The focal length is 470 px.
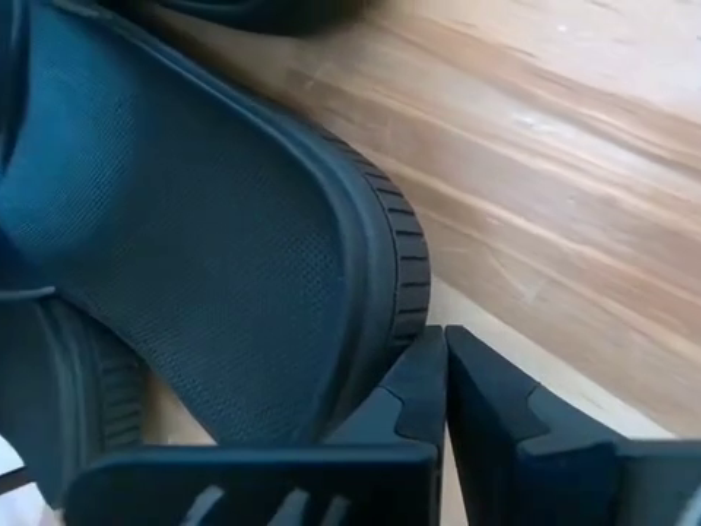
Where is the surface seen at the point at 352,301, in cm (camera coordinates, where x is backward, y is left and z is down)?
(-10.5, -0.1, 0.9)

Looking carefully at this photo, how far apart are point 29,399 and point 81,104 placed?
0.11 metres

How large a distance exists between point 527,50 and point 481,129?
0.73 inches

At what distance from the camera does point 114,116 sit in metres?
0.15

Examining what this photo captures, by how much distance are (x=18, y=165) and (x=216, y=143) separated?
0.10 m

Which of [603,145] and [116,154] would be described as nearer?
[603,145]

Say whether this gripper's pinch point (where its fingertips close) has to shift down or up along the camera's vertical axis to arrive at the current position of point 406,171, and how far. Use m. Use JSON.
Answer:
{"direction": "up", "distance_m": 0.042}

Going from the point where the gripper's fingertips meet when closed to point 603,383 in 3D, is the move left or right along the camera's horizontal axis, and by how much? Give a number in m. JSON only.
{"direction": "right", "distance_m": 0.030}

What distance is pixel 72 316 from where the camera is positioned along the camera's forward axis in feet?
0.57

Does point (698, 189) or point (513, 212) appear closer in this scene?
point (698, 189)

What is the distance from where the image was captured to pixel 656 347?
86mm

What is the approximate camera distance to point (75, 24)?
16.2 centimetres

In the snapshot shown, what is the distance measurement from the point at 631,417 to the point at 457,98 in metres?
0.08

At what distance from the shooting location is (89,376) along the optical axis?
6.57 inches

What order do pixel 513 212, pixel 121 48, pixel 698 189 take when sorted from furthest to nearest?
pixel 121 48, pixel 513 212, pixel 698 189

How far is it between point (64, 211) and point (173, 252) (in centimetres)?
5.4

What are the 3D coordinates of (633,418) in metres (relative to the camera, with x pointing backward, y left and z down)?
(-0.090, -0.057, 0.032)

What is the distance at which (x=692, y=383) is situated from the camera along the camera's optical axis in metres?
0.08

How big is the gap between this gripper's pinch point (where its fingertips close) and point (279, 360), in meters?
0.04

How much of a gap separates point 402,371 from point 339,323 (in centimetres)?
3.2

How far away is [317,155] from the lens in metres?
0.12

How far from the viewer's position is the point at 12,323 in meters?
0.19

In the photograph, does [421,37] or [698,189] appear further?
[421,37]

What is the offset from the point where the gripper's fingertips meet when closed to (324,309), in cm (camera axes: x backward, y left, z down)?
(-0.4, 2.8, -0.8)

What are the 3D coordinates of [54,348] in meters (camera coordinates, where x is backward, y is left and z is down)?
(-0.171, 0.100, 0.029)

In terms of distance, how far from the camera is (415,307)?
110 millimetres

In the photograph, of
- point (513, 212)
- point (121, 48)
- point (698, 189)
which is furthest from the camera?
point (121, 48)
